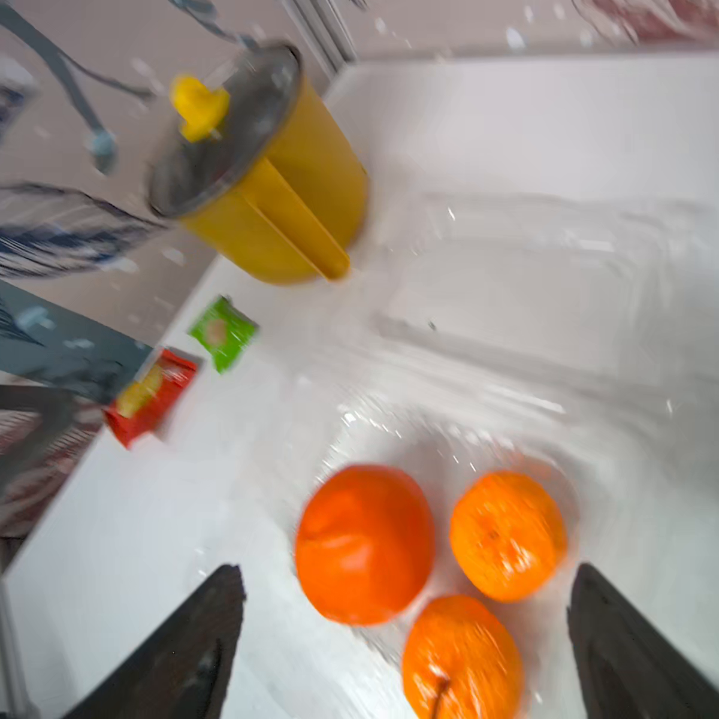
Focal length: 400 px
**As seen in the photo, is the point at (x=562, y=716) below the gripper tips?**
Yes.

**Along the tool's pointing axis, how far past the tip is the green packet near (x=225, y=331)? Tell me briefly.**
Approximately 314 mm.

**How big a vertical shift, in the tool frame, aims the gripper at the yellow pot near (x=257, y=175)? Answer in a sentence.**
Shift 66 mm up to line up.

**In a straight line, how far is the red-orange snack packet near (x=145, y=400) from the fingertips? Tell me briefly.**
Around 402 mm to the red-orange snack packet near (x=145, y=400).

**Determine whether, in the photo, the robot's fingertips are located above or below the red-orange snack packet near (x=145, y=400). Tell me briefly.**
The robot's fingertips appear below the red-orange snack packet near (x=145, y=400) in the photo.

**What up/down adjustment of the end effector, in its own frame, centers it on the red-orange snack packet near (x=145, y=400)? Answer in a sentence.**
In the tool frame, the vertical correction needed to align with the red-orange snack packet near (x=145, y=400) is 130 mm down.

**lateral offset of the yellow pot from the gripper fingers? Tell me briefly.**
About 105 mm left, I think.

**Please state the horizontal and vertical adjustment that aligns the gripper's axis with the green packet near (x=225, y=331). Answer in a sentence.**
In the end effector's frame, pointing the fingers straight at the green packet near (x=225, y=331) calls for a shift of 185 mm left and 75 mm down.

